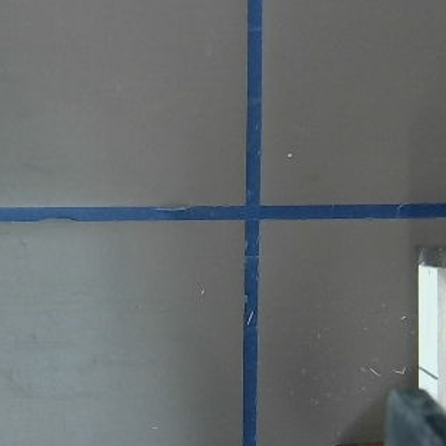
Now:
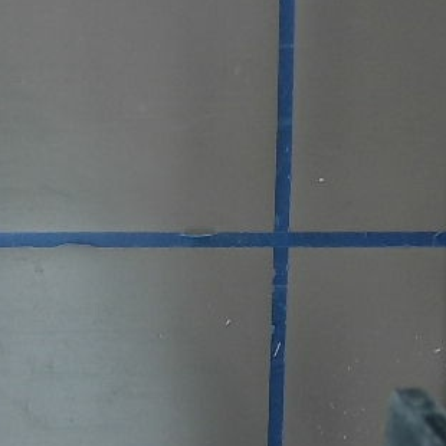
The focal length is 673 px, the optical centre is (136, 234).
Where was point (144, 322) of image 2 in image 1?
[123, 293]
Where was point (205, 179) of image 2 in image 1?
[179, 155]
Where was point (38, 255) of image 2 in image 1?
[21, 229]
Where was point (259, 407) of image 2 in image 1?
[234, 374]
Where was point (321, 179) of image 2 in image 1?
[289, 154]
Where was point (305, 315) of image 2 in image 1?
[276, 285]
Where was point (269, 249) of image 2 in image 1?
[241, 222]
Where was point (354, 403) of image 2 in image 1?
[324, 369]
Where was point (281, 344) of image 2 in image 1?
[253, 313]
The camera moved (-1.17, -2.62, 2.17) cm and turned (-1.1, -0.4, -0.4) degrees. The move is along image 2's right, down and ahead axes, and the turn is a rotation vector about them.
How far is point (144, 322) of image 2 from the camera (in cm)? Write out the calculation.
Match in image 1: (123, 293)
Lens distortion: small
Without the rotation = (123, 293) rotated by (1.1, 0.4, 0.4) degrees = (127, 280)
Disparity in y = 280 - 322 = -42 px
Pixels from centre = 280 - 234 = 46 px
Depth = (focal length * move down - pixels from centre * move ahead) / disparity = (673 * (-2.62) - 46 * 2.17) / (-42) = (-1763.26 - 99.82) / (-42) = -1863.08 / (-42) = 44.4 cm
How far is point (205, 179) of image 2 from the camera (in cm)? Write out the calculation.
Match in image 1: (179, 155)
Lens distortion: small
Without the rotation = (179, 155) rotated by (1.1, 0.4, 0.4) degrees = (184, 142)
Disparity in y = 142 - 179 = -37 px
Pixels from centre = 142 - 234 = -92 px
Depth = (focal length * move down - pixels from centre * move ahead) / disparity = (673 * (-2.62) - (-92) * 2.17) / (-37) = (-1763.26 - (-199.64)) / (-37) = -1563.62 / (-37) = 42.3 cm
